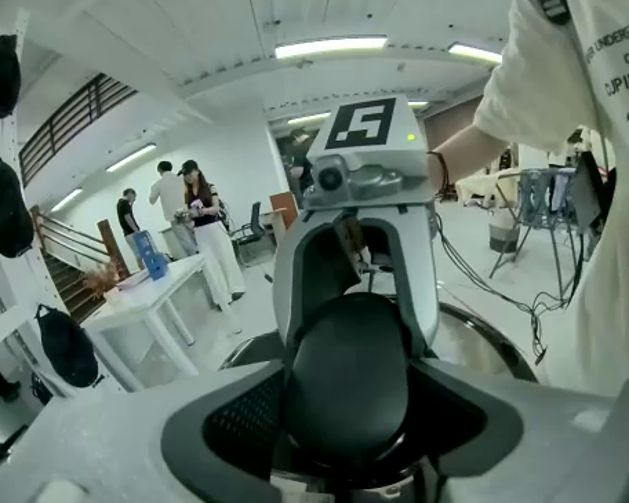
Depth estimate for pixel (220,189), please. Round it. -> Pixel (220,189) sits 384 centimeters from the camera.
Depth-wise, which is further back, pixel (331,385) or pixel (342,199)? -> Out of pixel (331,385) and pixel (342,199), the one further from the camera is pixel (342,199).
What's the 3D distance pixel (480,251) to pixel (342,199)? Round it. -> The estimated distance from pixel (342,199) to pixel (480,251) is 256 centimeters.
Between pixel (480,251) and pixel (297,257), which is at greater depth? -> Between pixel (480,251) and pixel (297,257), the greater distance from the camera belongs to pixel (480,251).
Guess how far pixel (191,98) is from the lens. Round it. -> Seen from the camera, pixel (191,98) lies at a depth of 240 centimeters.
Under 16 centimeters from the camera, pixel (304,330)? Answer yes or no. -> Yes
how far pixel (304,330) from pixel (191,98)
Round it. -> Measured in 3D, the distance from pixel (304,330) to pixel (191,98) is 361 centimeters.
